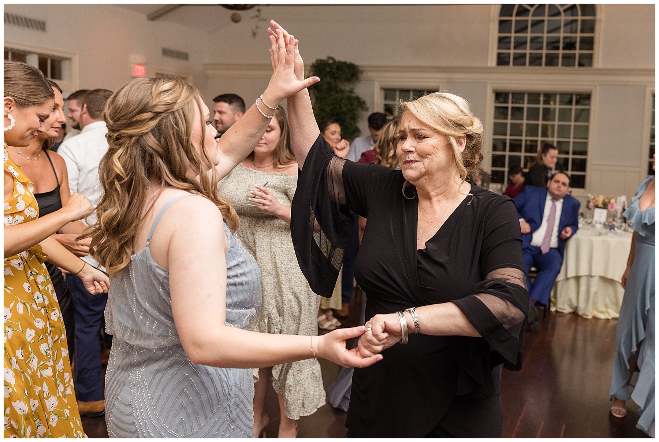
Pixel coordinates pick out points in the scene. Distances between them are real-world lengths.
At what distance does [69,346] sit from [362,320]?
1.67 m

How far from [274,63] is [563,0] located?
12.6ft

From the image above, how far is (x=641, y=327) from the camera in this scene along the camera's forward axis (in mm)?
3215

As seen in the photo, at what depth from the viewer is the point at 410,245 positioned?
1.66 meters

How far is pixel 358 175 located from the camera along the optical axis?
6.07 ft

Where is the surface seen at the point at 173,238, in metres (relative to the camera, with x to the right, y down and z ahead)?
(-0.33, 0.04, 1.18)

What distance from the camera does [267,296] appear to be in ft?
8.94

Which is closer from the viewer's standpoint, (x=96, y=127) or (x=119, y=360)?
(x=119, y=360)

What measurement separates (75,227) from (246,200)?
2.64 ft

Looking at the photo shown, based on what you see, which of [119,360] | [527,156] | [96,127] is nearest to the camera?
[119,360]

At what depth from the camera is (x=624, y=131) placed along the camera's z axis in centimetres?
959

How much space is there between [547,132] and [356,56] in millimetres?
3792

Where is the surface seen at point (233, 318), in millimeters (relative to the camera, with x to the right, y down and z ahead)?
(-234, 236, 1355)

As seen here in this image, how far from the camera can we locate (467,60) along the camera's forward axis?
10070 millimetres

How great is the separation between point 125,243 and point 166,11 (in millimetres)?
9132

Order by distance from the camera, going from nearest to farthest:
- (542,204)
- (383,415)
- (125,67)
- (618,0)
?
(383,415) → (542,204) → (618,0) → (125,67)

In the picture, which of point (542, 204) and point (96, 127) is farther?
point (542, 204)

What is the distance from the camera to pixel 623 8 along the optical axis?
9.27 metres

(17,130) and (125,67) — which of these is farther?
(125,67)

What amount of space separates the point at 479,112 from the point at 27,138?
9.31 meters

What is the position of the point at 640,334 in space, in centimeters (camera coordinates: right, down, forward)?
(179, 65, 323)

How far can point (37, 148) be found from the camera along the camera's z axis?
8.54ft

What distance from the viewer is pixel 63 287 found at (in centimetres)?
252
